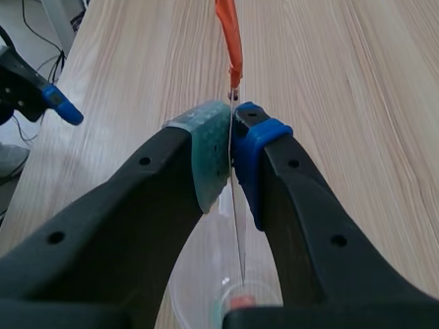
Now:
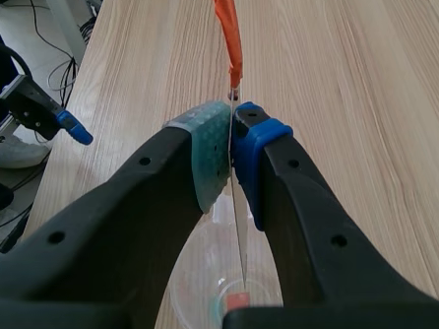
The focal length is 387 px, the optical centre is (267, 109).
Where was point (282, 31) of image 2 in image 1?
[287, 19]
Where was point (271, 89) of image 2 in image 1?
[275, 78]
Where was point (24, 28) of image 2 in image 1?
[11, 20]
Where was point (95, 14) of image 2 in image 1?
[87, 4]
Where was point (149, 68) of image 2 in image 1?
[144, 54]
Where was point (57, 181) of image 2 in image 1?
[41, 171]
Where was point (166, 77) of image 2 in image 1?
[163, 63]
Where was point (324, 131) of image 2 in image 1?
[333, 123]
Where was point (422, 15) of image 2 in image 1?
[432, 8]
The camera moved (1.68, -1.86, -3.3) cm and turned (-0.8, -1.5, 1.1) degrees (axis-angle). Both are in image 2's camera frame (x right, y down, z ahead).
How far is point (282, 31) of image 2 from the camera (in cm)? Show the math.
Match in image 1: (287, 19)
Lens distortion: small
Corrected for the turn = (287, 19) rotated by (0.8, 1.5, -1.1) degrees = (295, 13)
Disparity in y = 13 − 31 = -18 px
Pixels from centre = 13 − 109 = -96 px
Depth = (focal length × move down − pixels from centre × move ahead) ÷ disparity = (387 × (-1.86) − (-96) × (-3.3)) ÷ (-18) = (-719.82 − 316.8) ÷ (-18) = -1036.62 ÷ (-18) = 57.6 cm
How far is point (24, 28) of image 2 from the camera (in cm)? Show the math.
Match in image 1: (11, 20)
Lens distortion: too large to triangulate
Depth ≈ 180.3 cm
